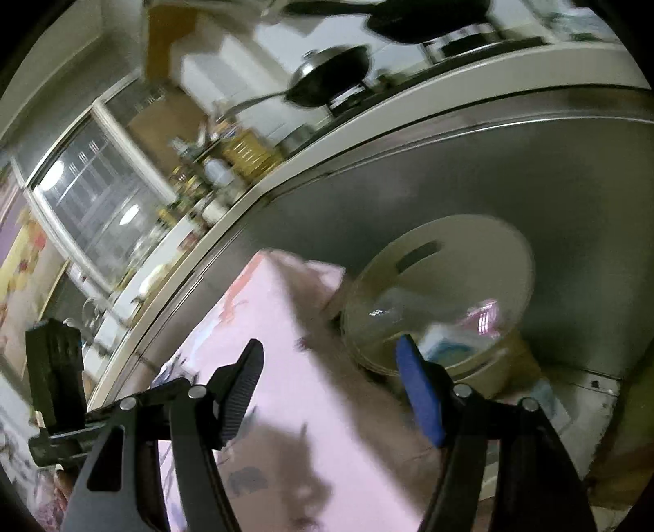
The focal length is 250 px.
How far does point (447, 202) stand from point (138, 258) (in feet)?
4.580

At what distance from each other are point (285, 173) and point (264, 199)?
267mm

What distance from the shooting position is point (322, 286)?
0.581 m

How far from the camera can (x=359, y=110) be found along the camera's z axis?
41.9 cm

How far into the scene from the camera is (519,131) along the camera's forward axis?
0.196 m

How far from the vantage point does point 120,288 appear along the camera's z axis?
101.6 centimetres

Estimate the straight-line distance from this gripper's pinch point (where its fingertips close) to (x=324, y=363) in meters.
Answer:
0.098

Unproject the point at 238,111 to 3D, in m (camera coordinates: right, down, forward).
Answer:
(-0.212, -0.392, 0.460)

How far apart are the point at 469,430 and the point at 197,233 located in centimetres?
132.8

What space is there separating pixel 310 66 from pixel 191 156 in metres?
0.811

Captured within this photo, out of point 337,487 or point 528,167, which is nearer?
point 337,487

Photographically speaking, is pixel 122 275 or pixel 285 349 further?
pixel 122 275

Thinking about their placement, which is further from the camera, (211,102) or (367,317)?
(211,102)

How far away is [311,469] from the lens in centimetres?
15.2

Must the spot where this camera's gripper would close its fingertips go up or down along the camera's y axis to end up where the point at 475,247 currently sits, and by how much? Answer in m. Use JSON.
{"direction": "up", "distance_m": 0.076}

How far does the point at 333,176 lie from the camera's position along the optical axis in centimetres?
53.8

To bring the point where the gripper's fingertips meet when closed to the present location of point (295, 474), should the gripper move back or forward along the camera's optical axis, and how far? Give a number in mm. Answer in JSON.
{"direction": "forward", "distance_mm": 27}

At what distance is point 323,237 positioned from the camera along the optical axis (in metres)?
0.834

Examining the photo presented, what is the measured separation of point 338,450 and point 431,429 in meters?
0.110

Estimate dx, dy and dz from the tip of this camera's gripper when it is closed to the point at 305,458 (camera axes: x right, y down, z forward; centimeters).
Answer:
(-2.0, 10.5, 3.2)

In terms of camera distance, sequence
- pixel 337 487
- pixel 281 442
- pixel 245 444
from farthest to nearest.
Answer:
pixel 245 444
pixel 281 442
pixel 337 487

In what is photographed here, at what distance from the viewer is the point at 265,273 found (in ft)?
1.471

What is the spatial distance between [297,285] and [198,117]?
1405 millimetres

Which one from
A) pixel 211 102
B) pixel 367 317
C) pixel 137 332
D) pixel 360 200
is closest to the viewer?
pixel 367 317

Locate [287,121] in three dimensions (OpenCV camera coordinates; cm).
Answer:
(-20.9, -79.2, 106.5)

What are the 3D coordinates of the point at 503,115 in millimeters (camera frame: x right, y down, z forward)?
(208, -197, 198)

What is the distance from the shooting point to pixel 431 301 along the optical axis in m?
0.273
